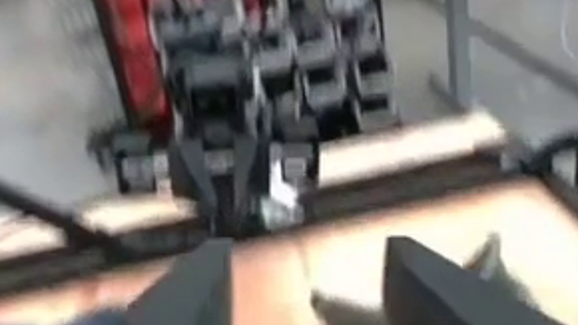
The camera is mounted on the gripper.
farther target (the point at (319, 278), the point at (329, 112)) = point at (329, 112)
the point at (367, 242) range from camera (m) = 0.8
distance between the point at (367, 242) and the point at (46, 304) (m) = 0.4
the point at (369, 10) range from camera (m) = 2.4
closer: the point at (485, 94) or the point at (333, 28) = point at (333, 28)
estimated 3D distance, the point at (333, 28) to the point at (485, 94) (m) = 1.0
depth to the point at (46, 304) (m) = 0.7
